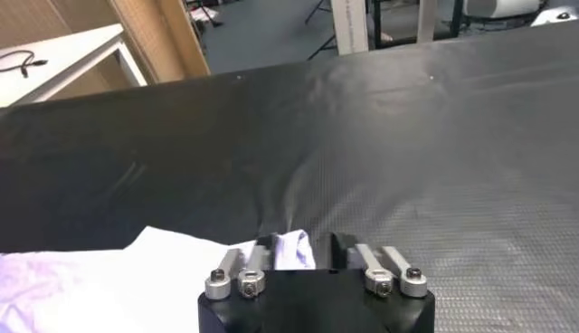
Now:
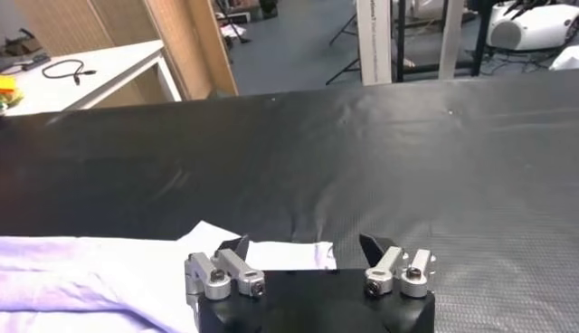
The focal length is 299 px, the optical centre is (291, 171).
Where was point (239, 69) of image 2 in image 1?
[213, 54]
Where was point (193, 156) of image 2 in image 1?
[149, 147]
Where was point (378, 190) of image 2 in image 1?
[355, 169]
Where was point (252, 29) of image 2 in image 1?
[225, 11]
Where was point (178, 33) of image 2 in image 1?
[143, 18]
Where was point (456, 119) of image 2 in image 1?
[437, 84]
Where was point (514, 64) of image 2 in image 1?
[491, 33]
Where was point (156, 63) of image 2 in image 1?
[117, 50]
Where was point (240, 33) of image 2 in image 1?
[211, 16]
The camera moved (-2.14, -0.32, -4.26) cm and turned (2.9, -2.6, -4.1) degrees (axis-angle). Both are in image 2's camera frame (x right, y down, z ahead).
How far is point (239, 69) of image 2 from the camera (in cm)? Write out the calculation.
Match in image 1: (213, 54)
Lens distortion: small
Without the rotation = (213, 54) rotated by (-2.9, 2.6, 4.1) degrees = (236, 68)
Parallax in x = 236 - 239 = -3 px, too small to triangulate
Estimated depth ≈ 311.8 cm
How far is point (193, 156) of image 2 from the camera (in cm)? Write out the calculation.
Match in image 1: (149, 147)
Lens distortion: small
Without the rotation = (149, 147) rotated by (-2.9, 2.6, 4.1) degrees = (167, 153)
Parallax in x = 167 - 193 = -26 px
Pixels from centre = 167 - 291 = -124 px
Depth = (focal length * move right - pixels from centre * move ahead) / parallax = (299 * (-2.14) - (-124) * (-4.26)) / (-26) = (-639.86 - 528.24) / (-26) = -1168.1 / (-26) = 44.9 cm
